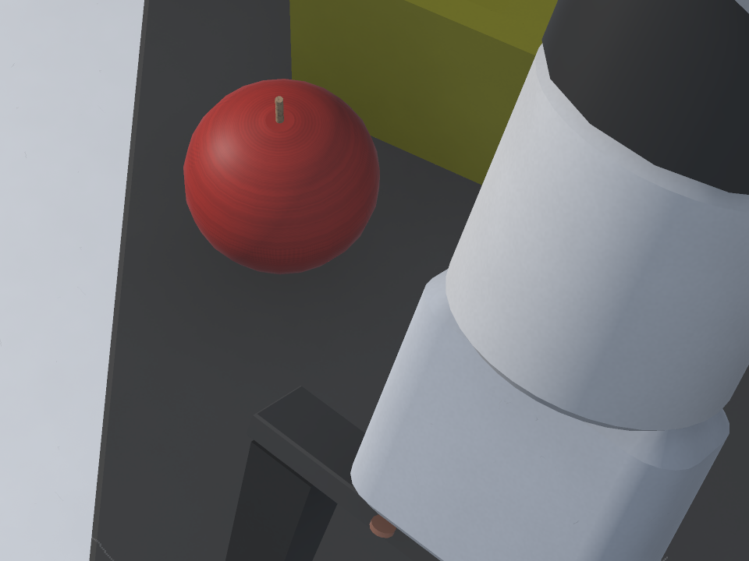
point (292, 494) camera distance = 41.4 centimetres
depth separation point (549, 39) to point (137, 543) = 29.8 centimetres
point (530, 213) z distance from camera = 33.7 centimetres
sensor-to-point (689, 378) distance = 34.4 centimetres
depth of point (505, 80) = 66.4 centimetres
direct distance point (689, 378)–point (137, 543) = 32.2 centimetres
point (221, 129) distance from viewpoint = 65.7 centimetres
